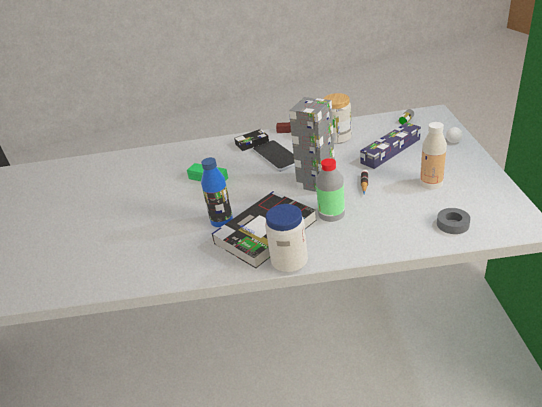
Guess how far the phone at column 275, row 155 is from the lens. 1283 millimetres
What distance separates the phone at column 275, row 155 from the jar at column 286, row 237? 452 millimetres
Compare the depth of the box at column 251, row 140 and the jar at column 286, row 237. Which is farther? the box
